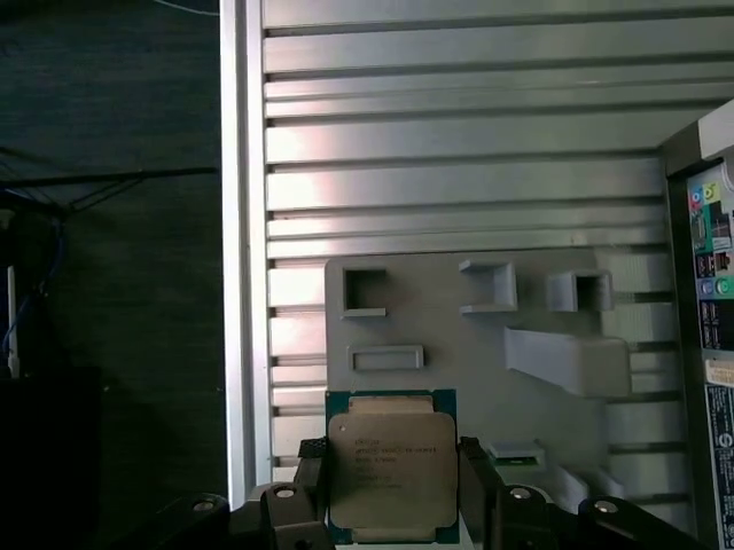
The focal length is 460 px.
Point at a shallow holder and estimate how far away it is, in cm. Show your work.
Location: (590, 367)
Edge pixels: (564, 390), (570, 334)
Size in pixels = √((570 - 564)² + (390 - 334)²) = 56 px
Physical size ≈ 2.9 cm
Distance from the camera = focal length · physical size / size in pixels = 460 · 2.9 / 56 = 23.8 cm
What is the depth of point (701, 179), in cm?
33.5
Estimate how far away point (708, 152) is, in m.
0.309
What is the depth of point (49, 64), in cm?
129.3
